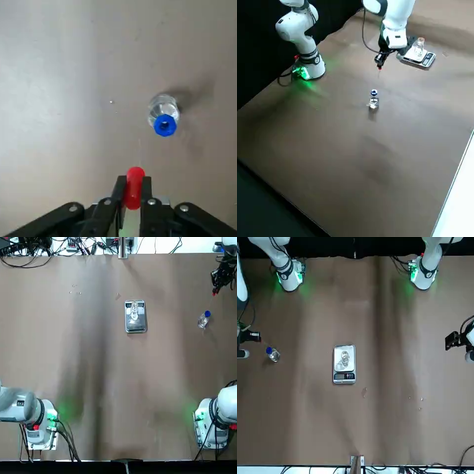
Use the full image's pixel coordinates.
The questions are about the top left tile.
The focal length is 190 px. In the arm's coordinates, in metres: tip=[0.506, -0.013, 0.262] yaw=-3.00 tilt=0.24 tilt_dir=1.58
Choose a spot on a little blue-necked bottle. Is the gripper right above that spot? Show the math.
Little blue-necked bottle: pixel (164, 113)
Going straight down, the gripper lands at: (135, 185)
Offset right in the image ≈ 0.033 m
Offset up in the image ≈ -0.003 m
Image right, in the arm's axes = (cos(yaw), sin(yaw)) = (cos(-3.00), sin(-3.00)) = (-0.990, -0.141)
Image up, in the arm's axes = (-sin(yaw), cos(yaw)) = (0.141, -0.990)
Move = offset right × image right + offset up × image up = 0.033 × (-0.990, -0.141) + (-0.003) × (0.141, -0.990) = (-0.033, -0.002) m
Goal = tip + move = (0.506, -0.013) + (-0.033, -0.002) = (0.473, -0.015) m
Length of the move = √((-0.033)² + (-0.002)²) = 0.033 m
Lined up (within 0.02 m)? 0.033 ≥ 0.02, so no
